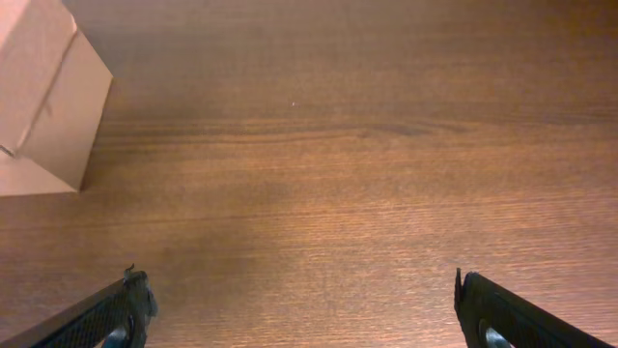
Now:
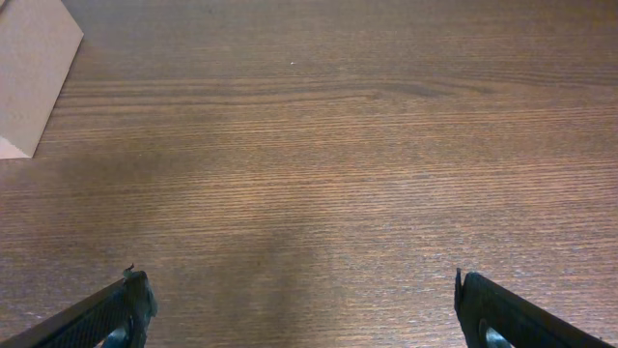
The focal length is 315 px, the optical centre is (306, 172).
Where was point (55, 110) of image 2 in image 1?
[94, 148]
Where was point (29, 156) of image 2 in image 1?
[76, 190]
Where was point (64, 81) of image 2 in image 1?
[99, 121]
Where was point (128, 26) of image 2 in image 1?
[150, 68]
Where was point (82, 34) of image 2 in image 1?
[112, 76]
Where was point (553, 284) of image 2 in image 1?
hidden
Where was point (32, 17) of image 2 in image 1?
[77, 73]
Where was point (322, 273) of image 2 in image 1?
[318, 289]
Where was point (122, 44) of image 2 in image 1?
[146, 86]
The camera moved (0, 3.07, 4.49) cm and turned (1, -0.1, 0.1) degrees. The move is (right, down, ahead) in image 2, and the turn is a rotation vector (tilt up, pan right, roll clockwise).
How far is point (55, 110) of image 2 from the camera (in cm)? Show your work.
Same point in image 1: (94, 148)
Lens distortion: small
Corrected for the turn = (94, 148) rotated by (-1, 0.1, -0.1) degrees = (95, 154)
Disparity in y = 154 − 110 = 44 px
Pixels from centre = 154 − 172 = -18 px
Depth = (focal length × move down − pixels from centre × move ahead) / disparity = (315 × 3.07 − (-18) × 4.49) / 44 = (967.05 − (-80.82)) / 44 = 1047.87 / 44 = 23.8 cm
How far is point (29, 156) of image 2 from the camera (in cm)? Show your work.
Same point in image 1: (76, 190)
Lens distortion: small
Corrected for the turn = (76, 190) rotated by (-1, 0.1, -0.1) degrees = (77, 196)
Disparity in x = 77 − 29 = 48 px
Pixels from centre = 77 − 306 = -229 px
Depth = (focal length × move right − pixels from centre × move ahead) / disparity = (315 × 0 − (-229) × 4.49) / 48 = (0 − (-1028.21)) / 48 = 1028.21 / 48 = 21.4 cm
